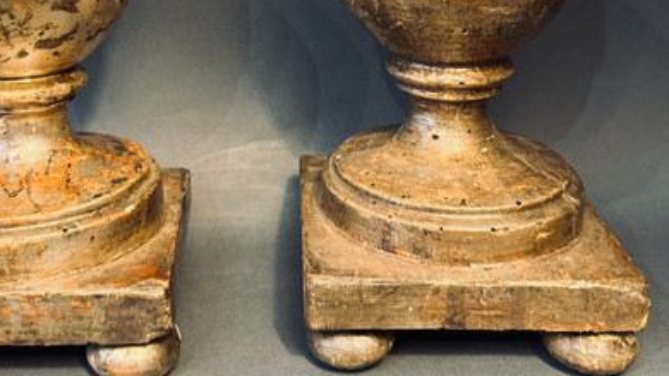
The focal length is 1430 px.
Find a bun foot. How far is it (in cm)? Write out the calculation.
Position in the image: (592, 351)
Edge pixels: (544, 345), (635, 354)
Size in pixels = √((635 − 544)² + (354 − 345)²) = 91 px
True size ≈ 3.9 cm
Depth = focal length × true size ÷ size in pixels = 1430 × 3.9 ÷ 91 = 61.3 cm
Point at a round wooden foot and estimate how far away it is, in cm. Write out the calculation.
Position in the image: (134, 359)
Edge pixels: (91, 366), (179, 352)
Size in pixels = √((179 − 91)² + (366 − 352)²) = 89 px
True size ≈ 3.8 cm
Depth = focal length × true size ÷ size in pixels = 1430 × 3.8 ÷ 89 = 61.1 cm
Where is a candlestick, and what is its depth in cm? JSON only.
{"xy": [452, 31], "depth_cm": 63.0}
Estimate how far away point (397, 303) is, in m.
0.612
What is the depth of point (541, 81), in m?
0.822
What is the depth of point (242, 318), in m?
0.665
